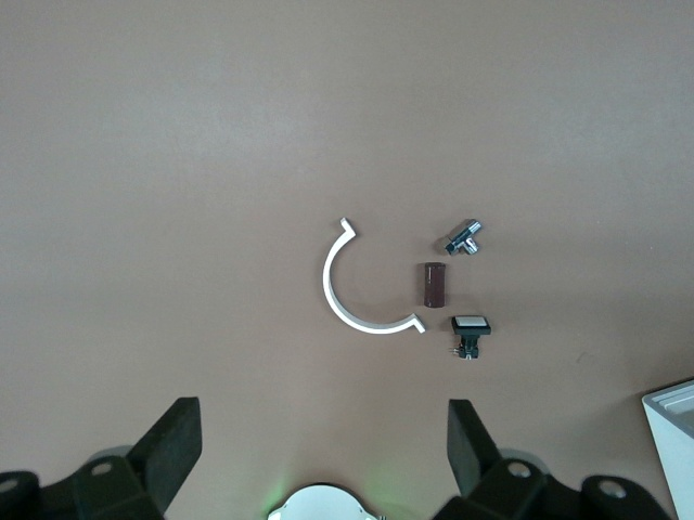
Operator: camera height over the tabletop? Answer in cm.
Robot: 60.3
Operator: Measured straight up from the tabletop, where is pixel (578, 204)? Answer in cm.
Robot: 0.0
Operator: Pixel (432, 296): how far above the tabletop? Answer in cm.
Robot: 2.3
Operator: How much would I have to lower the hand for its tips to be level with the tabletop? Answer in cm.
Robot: 45.7
